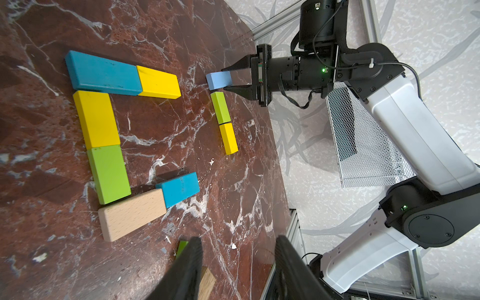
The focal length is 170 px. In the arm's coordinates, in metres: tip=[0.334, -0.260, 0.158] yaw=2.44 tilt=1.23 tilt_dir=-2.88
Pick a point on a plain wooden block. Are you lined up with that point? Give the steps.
Plain wooden block: at (122, 217)
Where the gripper would land if lowered straight down: (120, 238)
Gap right in the picture ≈ -0.004 m
Gap up in the picture ≈ 0.017 m
Picture right, in the arm's axes = (cos(yaw), sin(yaw)) = (cos(2.44), sin(2.44)) = (-0.764, 0.645)
Picture up, in the arm's axes = (-sin(yaw), cos(yaw)) = (-0.645, -0.764)
Move = gap right × picture right + gap up × picture up = -0.004 × (-0.764, 0.645) + 0.017 × (-0.645, -0.764) = (-0.008, -0.016) m
New position = tip + move = (0.334, -0.260) + (-0.008, -0.016) = (0.326, -0.276) m
Length of the move = √((-0.008)² + (-0.016)²) = 0.018 m
Lined up (within 0.02 m)? 0.018 < 0.02, so yes
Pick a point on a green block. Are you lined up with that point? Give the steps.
Green block: at (107, 165)
Where the gripper would land if lowered straight down: (120, 238)
Gap right in the picture ≈ -0.028 m
Gap up in the picture ≈ 0.060 m
Picture right, in the arm's axes = (cos(yaw), sin(yaw)) = (cos(2.44), sin(2.44)) = (-0.764, 0.645)
Picture up, in the arm's axes = (-sin(yaw), cos(yaw)) = (-0.645, -0.764)
Move = gap right × picture right + gap up × picture up = -0.028 × (-0.764, 0.645) + 0.060 × (-0.645, -0.764) = (-0.017, -0.064) m
New position = tip + move = (0.334, -0.260) + (-0.017, -0.064) = (0.317, -0.324) m
Length of the move = √((-0.017)² + (-0.064)²) = 0.066 m
Lined up (within 0.02 m)? 0.066 ≥ 0.02, so no
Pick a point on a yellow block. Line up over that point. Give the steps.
Yellow block: at (159, 82)
Where the gripper would land if lowered straight down: (120, 238)
Gap right in the picture ≈ -0.002 m
Gap up in the picture ≈ 0.174 m
Picture right, in the arm's axes = (cos(yaw), sin(yaw)) = (cos(2.44), sin(2.44)) = (-0.764, 0.645)
Picture up, in the arm's axes = (-sin(yaw), cos(yaw)) = (-0.645, -0.764)
Move = gap right × picture right + gap up × picture up = -0.002 × (-0.764, 0.645) + 0.174 × (-0.645, -0.764) = (-0.111, -0.134) m
New position = tip + move = (0.334, -0.260) + (-0.111, -0.134) = (0.223, -0.394) m
Length of the move = √((-0.111)² + (-0.134)²) = 0.174 m
Lined up before moving (within 0.02 m)? 0.174 ≥ 0.02, so no
